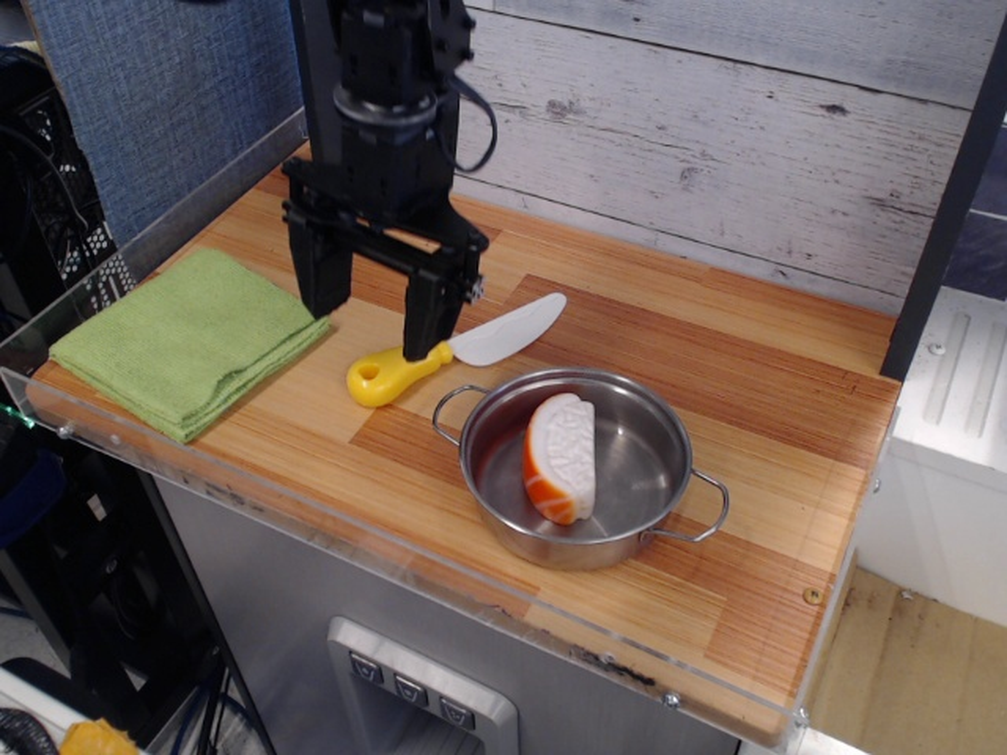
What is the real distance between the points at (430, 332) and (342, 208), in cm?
7.2
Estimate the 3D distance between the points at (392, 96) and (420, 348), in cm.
10.7
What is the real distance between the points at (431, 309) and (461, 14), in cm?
11.5
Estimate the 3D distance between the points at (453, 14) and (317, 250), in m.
0.12
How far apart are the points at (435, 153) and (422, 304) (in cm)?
6.2
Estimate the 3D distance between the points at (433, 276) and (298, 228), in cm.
7.0
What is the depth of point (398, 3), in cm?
35.3
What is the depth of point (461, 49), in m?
0.37
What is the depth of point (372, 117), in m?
0.36
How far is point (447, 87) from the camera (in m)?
0.39
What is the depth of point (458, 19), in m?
0.36
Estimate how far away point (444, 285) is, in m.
0.39
